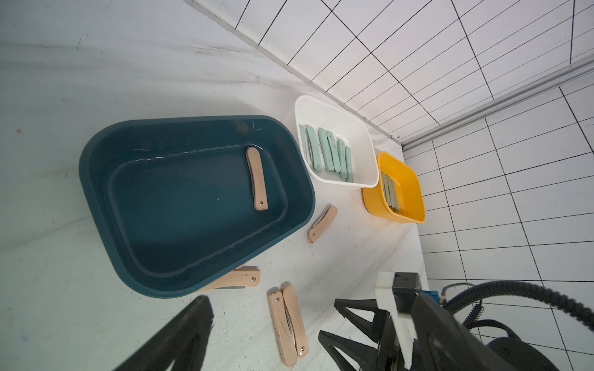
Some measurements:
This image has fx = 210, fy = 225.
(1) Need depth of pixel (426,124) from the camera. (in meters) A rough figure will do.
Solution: 0.78
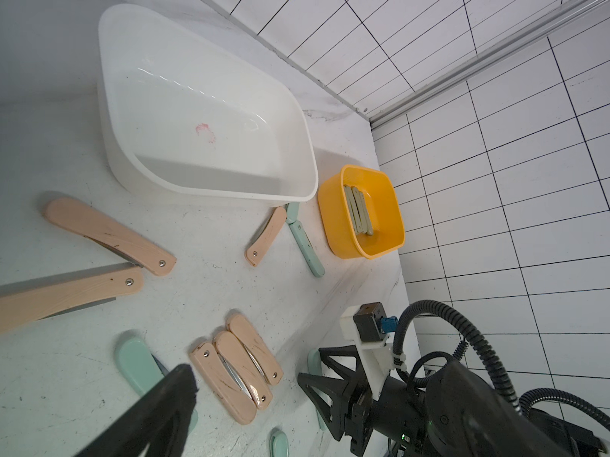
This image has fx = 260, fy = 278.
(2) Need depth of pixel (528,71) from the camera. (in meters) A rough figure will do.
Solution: 0.60
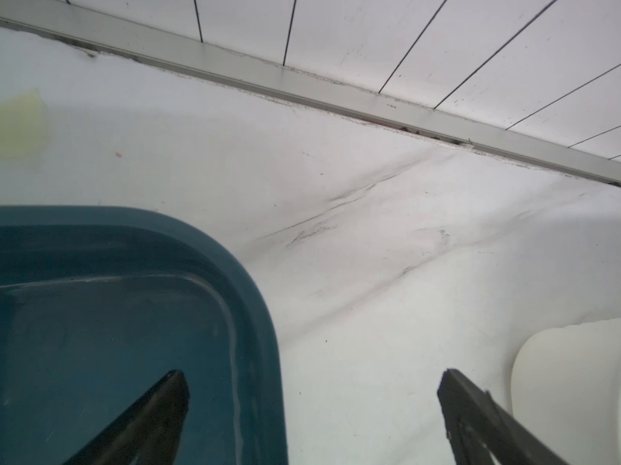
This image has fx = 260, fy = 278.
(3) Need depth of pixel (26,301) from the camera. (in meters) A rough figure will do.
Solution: 0.12
